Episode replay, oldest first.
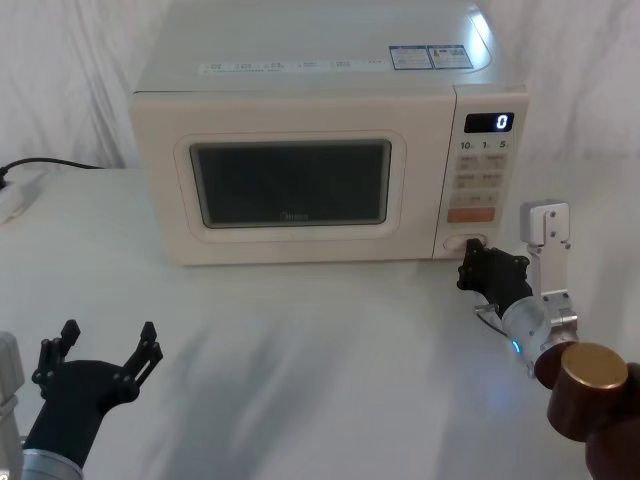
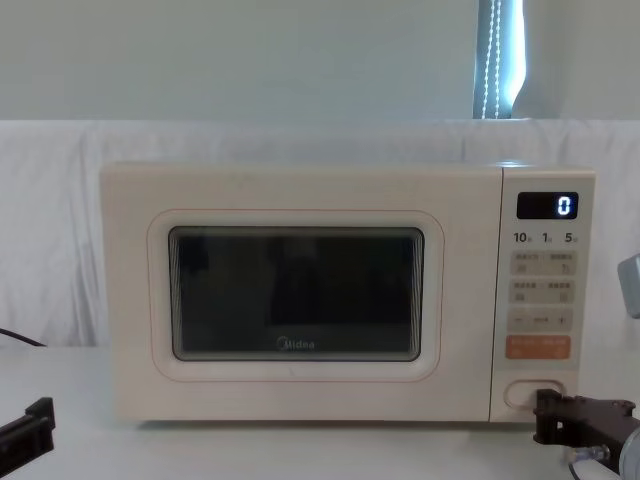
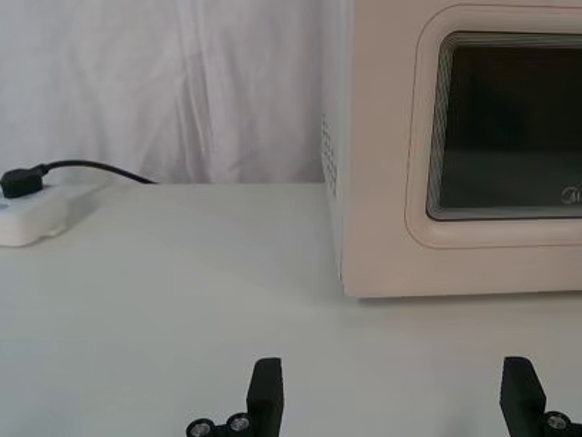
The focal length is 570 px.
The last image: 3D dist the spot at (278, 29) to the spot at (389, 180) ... 344 millimetres
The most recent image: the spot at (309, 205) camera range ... 578 millimetres
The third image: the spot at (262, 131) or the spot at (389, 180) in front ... the spot at (389, 180)
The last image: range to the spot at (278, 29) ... 629 millimetres
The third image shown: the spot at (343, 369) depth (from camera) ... 350 millimetres
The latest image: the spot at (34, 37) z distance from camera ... 637 millimetres
